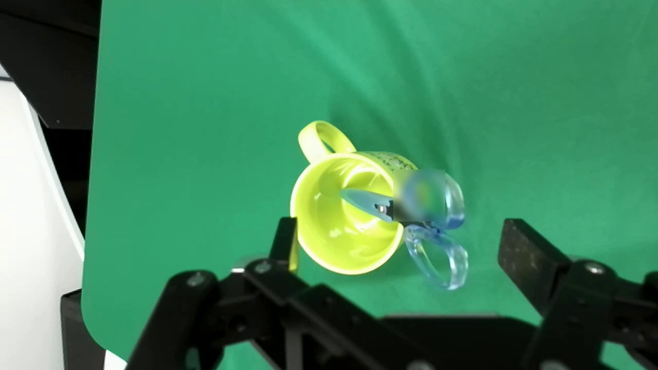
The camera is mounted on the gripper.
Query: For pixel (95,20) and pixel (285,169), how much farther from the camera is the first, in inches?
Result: 30.6
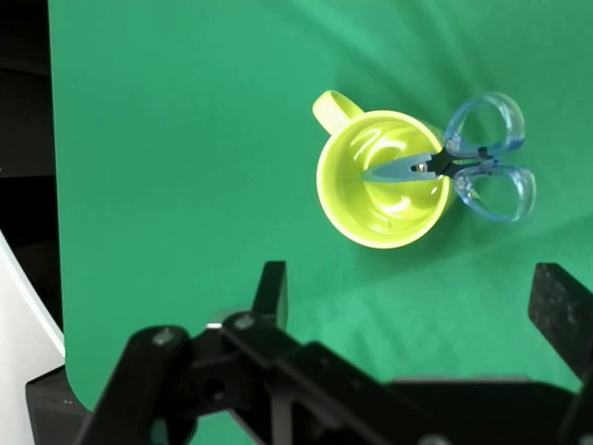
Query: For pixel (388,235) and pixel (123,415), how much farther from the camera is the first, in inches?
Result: 8.8
